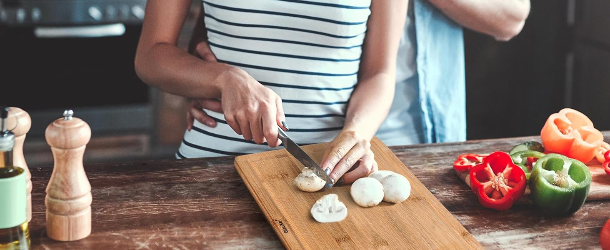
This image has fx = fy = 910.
Prompt: From the camera's point of view, which is nearer: the orange bell pepper half at pixel [571, 135] or the wooden pepper mill at pixel [68, 180]?
Response: the wooden pepper mill

Prompt: From the camera's point of view, which is nearer: the red bell pepper half at pixel [498, 181] or the surface at [301, 85]?
Response: the red bell pepper half at pixel [498, 181]

Prompt: From the camera's point of view, which is nearer: the surface at [474, 13] or the mushroom slice at pixel [328, 209]?
Response: the mushroom slice at pixel [328, 209]

